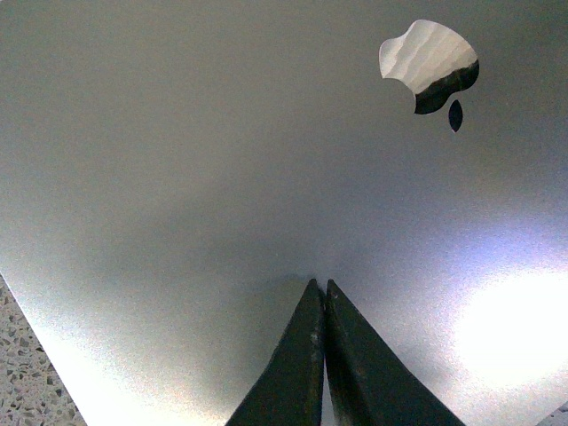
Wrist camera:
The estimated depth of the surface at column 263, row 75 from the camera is 4.0 in.
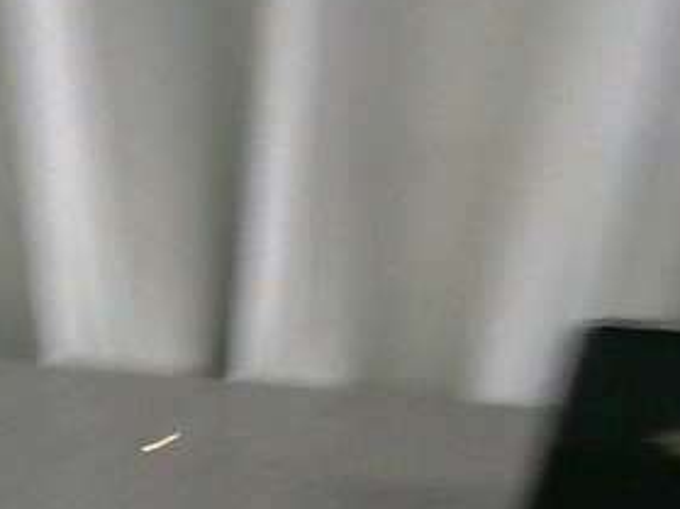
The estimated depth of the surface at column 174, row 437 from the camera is 22.4 in.
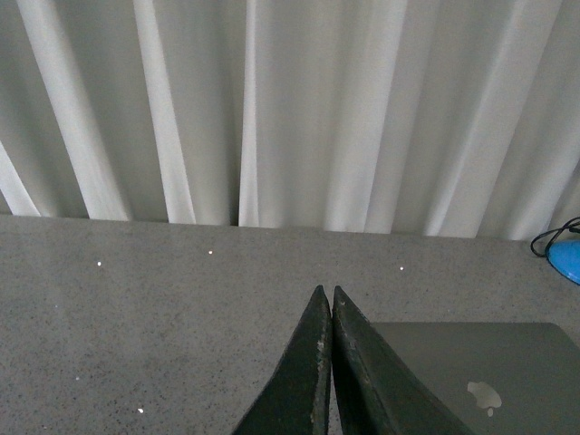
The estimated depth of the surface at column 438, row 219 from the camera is 25.3 in.
